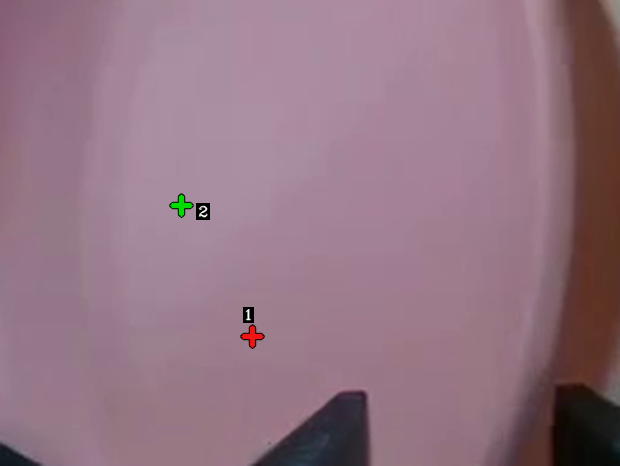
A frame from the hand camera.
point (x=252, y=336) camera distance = 17.2 cm.
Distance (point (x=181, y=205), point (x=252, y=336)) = 4.6 cm.
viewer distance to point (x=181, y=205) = 20.1 cm.
